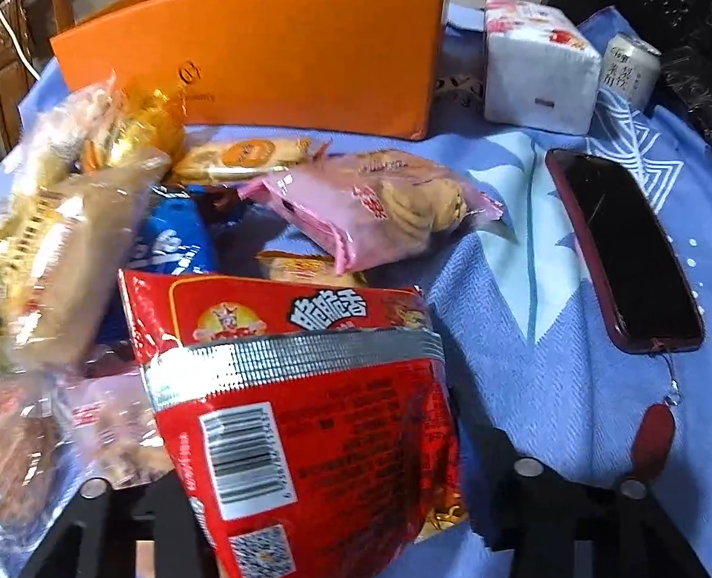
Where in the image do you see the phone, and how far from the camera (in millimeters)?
[629, 253], 180 millimeters

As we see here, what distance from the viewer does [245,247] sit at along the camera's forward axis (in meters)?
0.19

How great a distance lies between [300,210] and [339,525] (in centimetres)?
11.7

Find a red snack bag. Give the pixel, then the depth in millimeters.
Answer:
[302, 433], 72 millimeters

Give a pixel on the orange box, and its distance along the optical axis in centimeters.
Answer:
(271, 57), 20.6 centimeters

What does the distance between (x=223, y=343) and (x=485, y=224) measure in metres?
0.15

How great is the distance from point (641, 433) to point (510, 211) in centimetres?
13.7

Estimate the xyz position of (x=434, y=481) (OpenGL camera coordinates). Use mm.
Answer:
(22, -54, -94)

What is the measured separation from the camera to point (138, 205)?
0.13 metres

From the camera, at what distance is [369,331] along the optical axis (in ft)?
0.31

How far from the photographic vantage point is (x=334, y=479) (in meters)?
0.07

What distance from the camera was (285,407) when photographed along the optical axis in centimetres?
7.2

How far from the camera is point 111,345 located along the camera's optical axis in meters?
0.12

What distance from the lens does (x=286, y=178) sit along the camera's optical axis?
157 millimetres

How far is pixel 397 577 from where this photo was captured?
0.345 ft

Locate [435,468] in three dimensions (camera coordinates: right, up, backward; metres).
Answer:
(0.022, -0.050, -0.094)

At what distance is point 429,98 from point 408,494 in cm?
21.8

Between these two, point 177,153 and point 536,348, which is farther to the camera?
point 177,153

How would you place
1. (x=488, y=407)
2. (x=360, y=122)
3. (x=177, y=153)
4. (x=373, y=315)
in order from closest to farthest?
(x=373, y=315) < (x=488, y=407) < (x=177, y=153) < (x=360, y=122)
